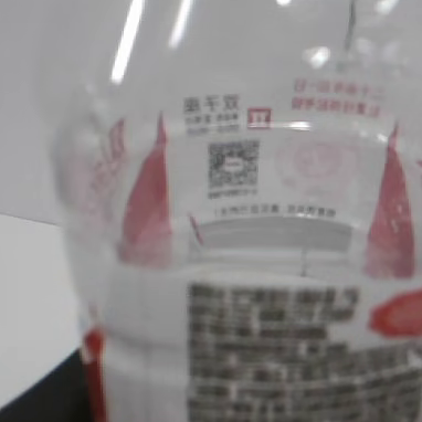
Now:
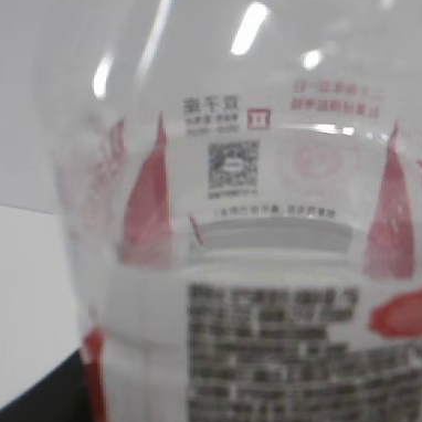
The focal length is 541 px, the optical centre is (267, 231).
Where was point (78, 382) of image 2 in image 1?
on the gripper
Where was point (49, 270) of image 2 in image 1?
out of view
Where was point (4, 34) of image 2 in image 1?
out of view
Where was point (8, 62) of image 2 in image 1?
out of view
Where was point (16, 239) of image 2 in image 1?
out of view
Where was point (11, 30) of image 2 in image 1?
out of view
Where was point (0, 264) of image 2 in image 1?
out of view
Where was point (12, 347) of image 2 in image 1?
out of view
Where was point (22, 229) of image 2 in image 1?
out of view
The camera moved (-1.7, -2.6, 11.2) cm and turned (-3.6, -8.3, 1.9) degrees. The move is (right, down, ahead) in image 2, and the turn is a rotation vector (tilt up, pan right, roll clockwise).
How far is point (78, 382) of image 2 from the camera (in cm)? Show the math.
Match in image 1: it moves with the camera, so can't triangulate
Estimated depth ≈ 8.7 cm
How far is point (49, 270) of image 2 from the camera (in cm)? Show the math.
Match in image 1: out of view, so can't triangulate
Estimated depth ≈ 34.2 cm
